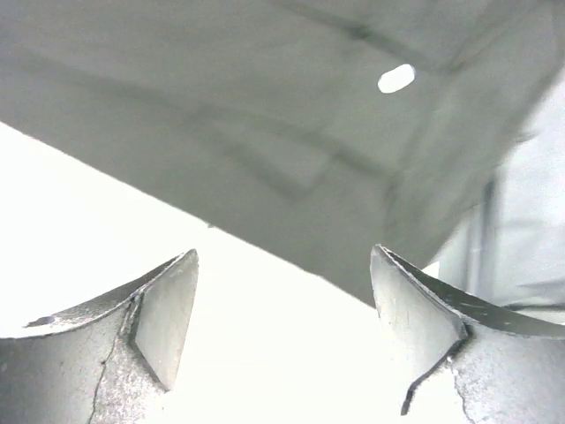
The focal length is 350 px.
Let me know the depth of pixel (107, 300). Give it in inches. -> 4 in
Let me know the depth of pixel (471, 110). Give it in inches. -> 9 in
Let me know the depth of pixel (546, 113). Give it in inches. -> 8 in
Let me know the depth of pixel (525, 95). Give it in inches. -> 8 in
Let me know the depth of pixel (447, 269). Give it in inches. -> 10 in
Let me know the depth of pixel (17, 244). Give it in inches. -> 11 in
